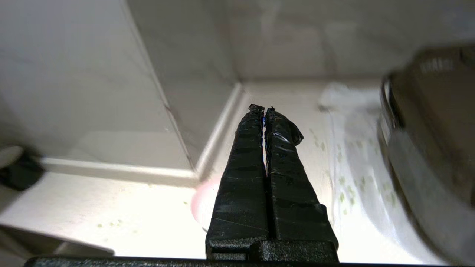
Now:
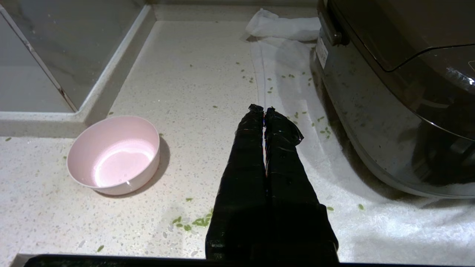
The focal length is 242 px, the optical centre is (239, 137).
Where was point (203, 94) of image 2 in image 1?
hidden
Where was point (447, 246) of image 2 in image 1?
out of view
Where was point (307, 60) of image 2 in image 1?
[374, 129]
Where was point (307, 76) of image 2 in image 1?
[374, 144]
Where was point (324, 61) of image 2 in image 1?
[387, 138]
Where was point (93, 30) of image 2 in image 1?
[208, 113]
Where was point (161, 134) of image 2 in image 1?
hidden
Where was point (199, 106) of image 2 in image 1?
hidden
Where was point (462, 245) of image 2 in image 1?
out of view
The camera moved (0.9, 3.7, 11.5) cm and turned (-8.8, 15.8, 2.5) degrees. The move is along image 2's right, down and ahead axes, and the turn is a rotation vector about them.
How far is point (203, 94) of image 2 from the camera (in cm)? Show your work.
In image 1: hidden, so can't triangulate
Depth by eye: about 40.8 cm
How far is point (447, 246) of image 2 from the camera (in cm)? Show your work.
In image 1: out of view, so can't triangulate
Depth by eye: about 27.3 cm
